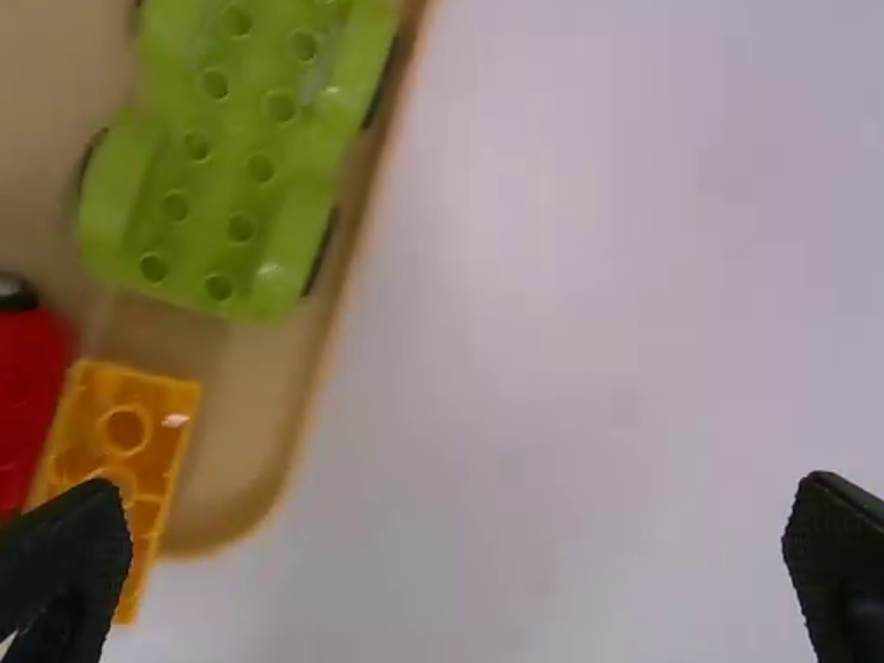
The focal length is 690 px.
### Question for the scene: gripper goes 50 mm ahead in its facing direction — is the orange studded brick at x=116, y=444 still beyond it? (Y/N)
Y.

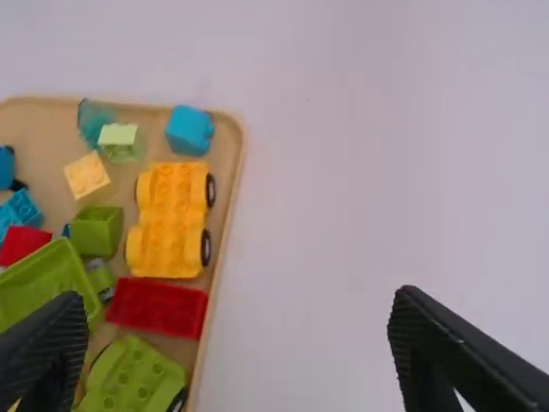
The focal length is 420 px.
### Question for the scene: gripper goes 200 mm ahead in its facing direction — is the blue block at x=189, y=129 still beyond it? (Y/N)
Y.

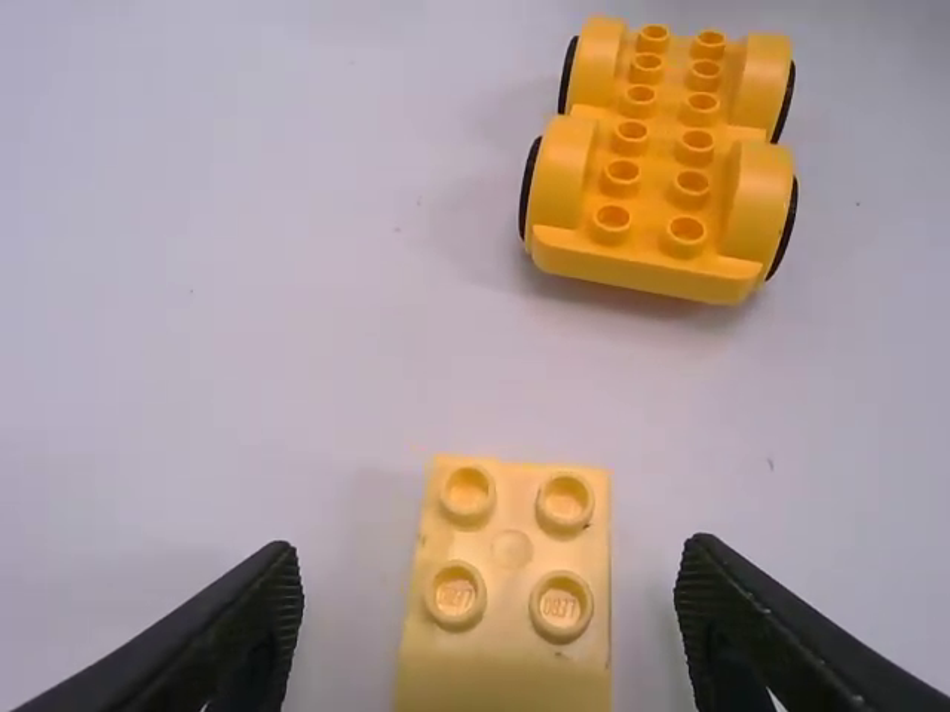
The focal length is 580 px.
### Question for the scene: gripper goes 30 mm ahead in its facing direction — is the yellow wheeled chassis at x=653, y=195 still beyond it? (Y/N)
Y.

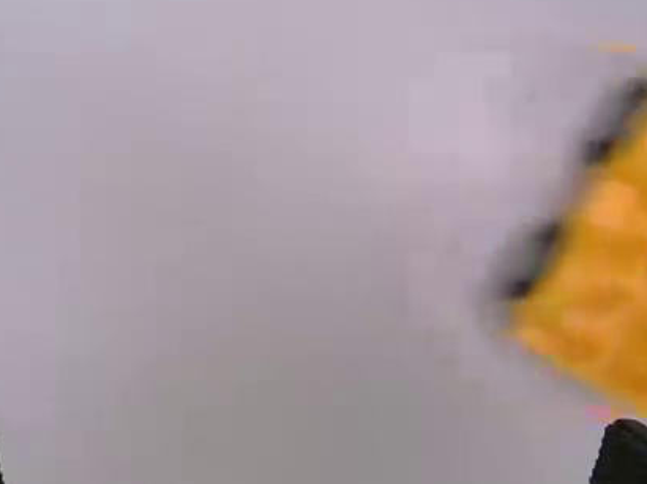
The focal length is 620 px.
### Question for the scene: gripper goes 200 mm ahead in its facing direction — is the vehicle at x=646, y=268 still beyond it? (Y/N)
N.

